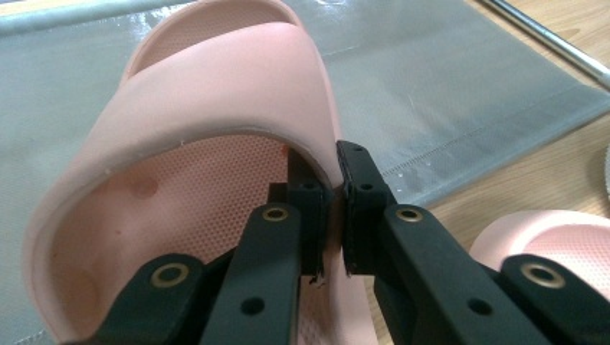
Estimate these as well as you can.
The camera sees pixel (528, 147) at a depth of 202 mm.
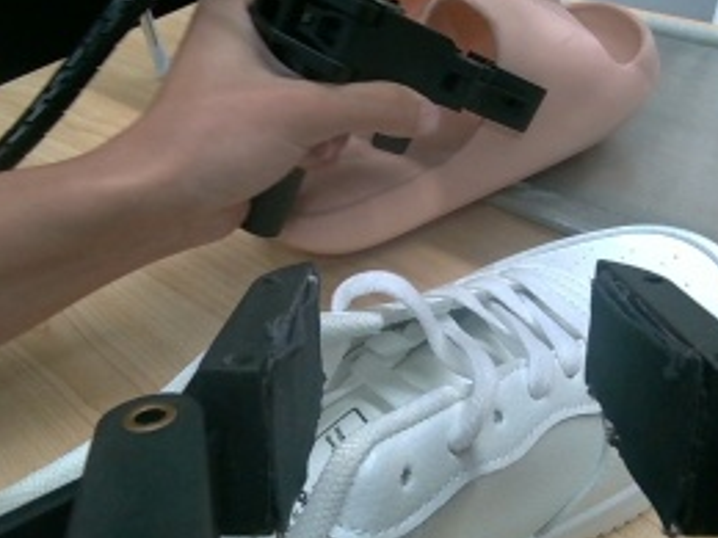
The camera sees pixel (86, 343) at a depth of 296 mm.
